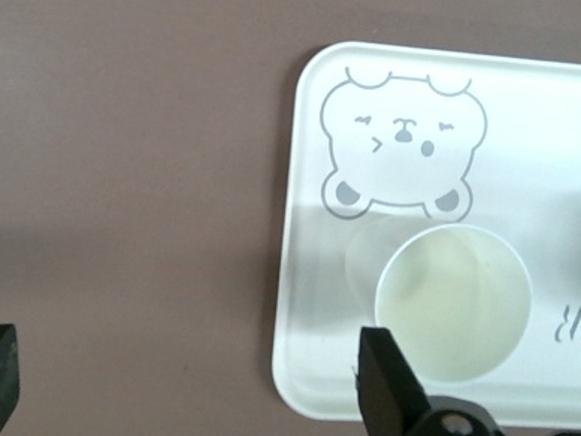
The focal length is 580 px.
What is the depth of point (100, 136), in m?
0.334
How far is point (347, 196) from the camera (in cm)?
34.4
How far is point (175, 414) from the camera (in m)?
0.341
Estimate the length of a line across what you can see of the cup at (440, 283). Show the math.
Physical size ≈ 9.9 cm
Edges: (382, 217), (506, 357)
Size in the image = sqrt((506 - 382)^2 + (357 - 217)^2) = 187 px
